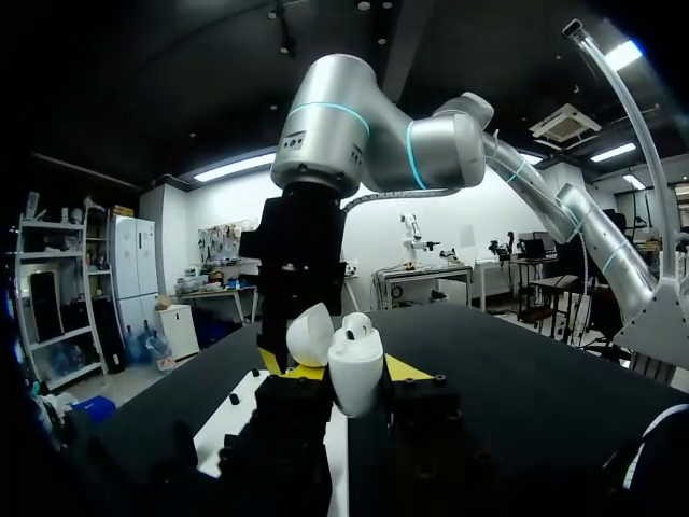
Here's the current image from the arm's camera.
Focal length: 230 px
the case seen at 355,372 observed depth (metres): 0.09
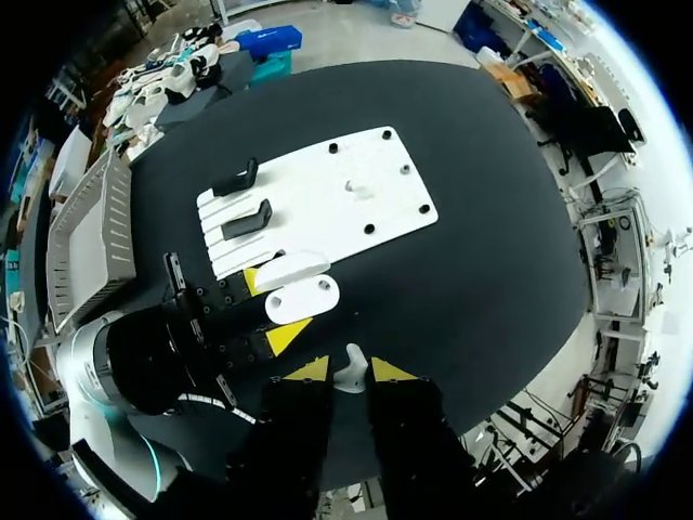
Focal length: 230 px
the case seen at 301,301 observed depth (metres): 0.14
